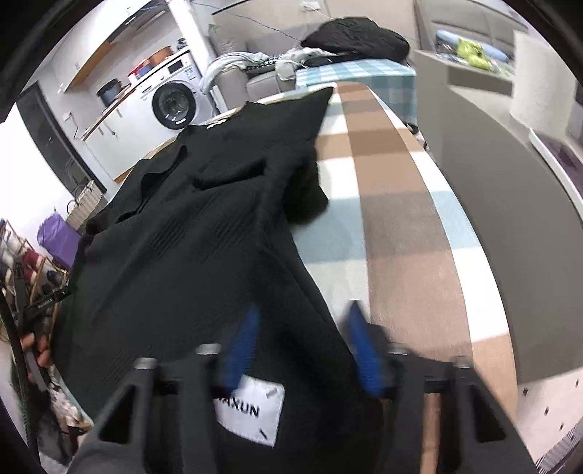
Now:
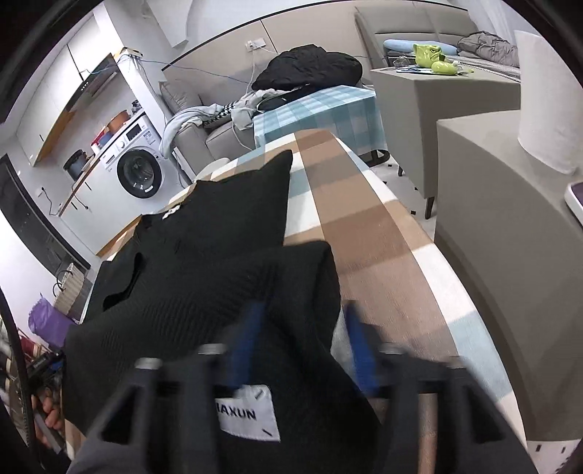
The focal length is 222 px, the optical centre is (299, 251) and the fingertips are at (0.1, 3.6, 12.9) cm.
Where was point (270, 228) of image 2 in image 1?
[303, 139]
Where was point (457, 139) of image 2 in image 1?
[465, 103]
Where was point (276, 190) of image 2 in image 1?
[317, 107]
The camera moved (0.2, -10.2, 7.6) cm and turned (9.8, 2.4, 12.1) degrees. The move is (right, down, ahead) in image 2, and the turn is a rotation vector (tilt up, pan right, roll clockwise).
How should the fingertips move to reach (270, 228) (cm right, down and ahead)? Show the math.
In image 1: (303, 139)
Lens distortion: too large to triangulate
Estimated depth ~ 23.6 cm
Right of the camera = (x - centre x) * depth / focal length = (270 - 299) * 23.6 / 222 = -3.1 cm
Down from the camera = (y - centre y) * depth / focal length = (228 - 251) * 23.6 / 222 = -2.4 cm
Offset = (right, down, depth) - fingertips = (-3.1, -2.4, 23.6) - (0.1, 3.6, 12.9) = (-3.2, -6.0, 10.7) cm
Between the fingers? no
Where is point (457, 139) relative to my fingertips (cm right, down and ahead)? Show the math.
In image 1: (465, 103)
Lens distortion: too large to triangulate
Estimated depth ~ 17.5 cm
Right of the camera ~ 17.4 cm
Down from the camera ~ -12.3 cm
Offset = (right, down, depth) - fingertips = (17.4, -12.3, 17.5) - (0.1, 3.6, 12.9) = (17.3, -15.9, 4.6) cm
Between the fingers? no
